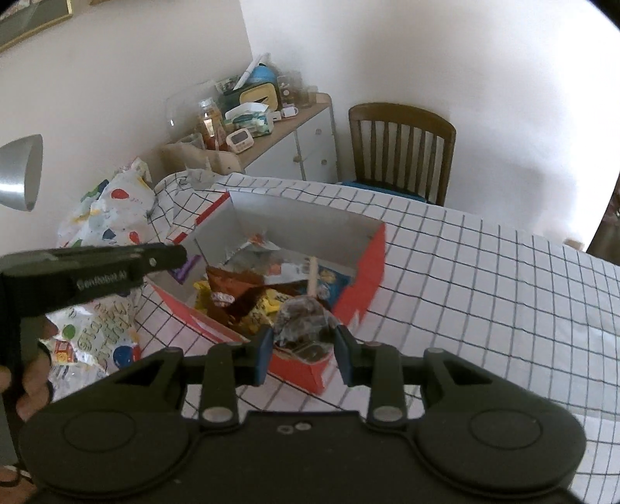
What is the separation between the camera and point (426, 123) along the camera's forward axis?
85.7 cm

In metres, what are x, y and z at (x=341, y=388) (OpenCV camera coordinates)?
(0.044, 0.145, 0.315)

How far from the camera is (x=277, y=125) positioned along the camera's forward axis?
0.903 metres

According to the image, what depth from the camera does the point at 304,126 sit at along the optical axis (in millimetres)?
924

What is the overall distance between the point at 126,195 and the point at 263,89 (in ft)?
2.023

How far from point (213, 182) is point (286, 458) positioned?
0.747m

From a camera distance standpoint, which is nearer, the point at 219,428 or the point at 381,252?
the point at 219,428

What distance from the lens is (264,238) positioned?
49.8cm

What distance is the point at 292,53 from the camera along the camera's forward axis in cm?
95.1

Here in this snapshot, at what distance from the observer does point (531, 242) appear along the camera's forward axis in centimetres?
40.7

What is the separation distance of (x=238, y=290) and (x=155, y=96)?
0.785 metres

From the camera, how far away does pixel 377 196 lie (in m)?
0.560

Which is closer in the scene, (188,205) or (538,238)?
(538,238)

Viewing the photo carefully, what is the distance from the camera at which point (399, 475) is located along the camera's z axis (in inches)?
1.51

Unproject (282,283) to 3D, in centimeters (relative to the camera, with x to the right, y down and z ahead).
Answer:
(-2.8, 2.5, 37.8)

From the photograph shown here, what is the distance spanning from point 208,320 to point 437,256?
352mm

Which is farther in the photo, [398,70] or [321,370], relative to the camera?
[398,70]
